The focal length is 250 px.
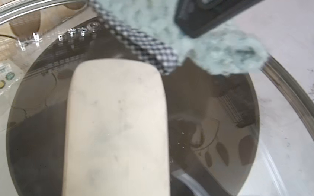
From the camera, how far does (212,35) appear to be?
0.454 ft

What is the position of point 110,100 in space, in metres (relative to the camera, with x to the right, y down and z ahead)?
(-0.019, 0.001, 0.101)

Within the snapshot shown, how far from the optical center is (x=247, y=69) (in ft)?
0.47

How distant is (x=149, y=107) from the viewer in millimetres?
105

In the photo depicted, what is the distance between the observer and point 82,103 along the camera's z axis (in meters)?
0.10

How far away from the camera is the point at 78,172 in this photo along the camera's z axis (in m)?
0.09

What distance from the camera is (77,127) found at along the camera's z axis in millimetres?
94

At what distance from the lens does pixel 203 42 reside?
139 mm

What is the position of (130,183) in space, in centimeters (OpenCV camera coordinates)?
(-1.0, 3.0, 9.2)

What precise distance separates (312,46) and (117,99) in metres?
0.43

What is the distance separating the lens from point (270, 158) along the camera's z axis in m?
0.36

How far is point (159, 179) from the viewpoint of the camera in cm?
9.7

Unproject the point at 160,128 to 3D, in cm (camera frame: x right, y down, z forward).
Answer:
(0.1, 1.2, 10.3)
